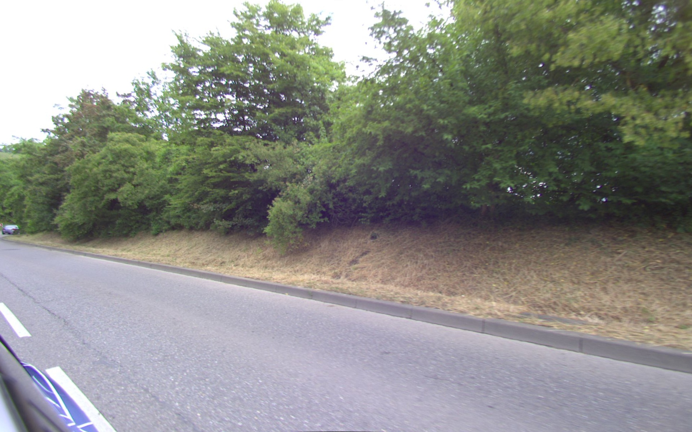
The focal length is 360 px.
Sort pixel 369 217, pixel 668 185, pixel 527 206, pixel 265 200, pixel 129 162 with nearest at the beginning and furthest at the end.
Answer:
1. pixel 668 185
2. pixel 527 206
3. pixel 369 217
4. pixel 265 200
5. pixel 129 162

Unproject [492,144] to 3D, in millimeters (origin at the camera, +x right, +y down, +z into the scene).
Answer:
(2529, -1137, 5974)

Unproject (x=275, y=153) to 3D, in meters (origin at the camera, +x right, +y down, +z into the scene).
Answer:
(-1.76, -1.62, 9.74)

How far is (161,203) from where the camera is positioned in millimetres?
17750

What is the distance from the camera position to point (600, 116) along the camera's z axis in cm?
583

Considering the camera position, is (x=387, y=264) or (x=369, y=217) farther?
(x=369, y=217)

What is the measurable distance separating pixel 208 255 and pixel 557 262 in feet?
34.4

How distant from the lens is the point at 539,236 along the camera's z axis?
6.92 metres

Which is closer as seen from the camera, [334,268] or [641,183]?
[641,183]

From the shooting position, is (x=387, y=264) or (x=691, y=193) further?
(x=387, y=264)

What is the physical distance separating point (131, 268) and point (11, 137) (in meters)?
42.8

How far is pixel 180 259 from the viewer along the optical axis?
12.3 meters

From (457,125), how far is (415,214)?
3903mm

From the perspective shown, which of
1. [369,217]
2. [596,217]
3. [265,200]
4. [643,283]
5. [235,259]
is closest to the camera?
[643,283]

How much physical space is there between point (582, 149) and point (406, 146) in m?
3.15

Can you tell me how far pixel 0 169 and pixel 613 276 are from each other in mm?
51762

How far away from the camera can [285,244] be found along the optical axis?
967cm

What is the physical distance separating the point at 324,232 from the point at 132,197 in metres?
11.2

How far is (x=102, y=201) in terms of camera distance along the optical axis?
18413 mm

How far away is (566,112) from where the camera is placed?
5.35 meters

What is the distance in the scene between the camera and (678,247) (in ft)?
18.0

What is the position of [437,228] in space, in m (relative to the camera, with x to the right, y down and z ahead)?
(2.28, 0.31, 8.53)

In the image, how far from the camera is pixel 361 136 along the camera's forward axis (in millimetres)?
6821
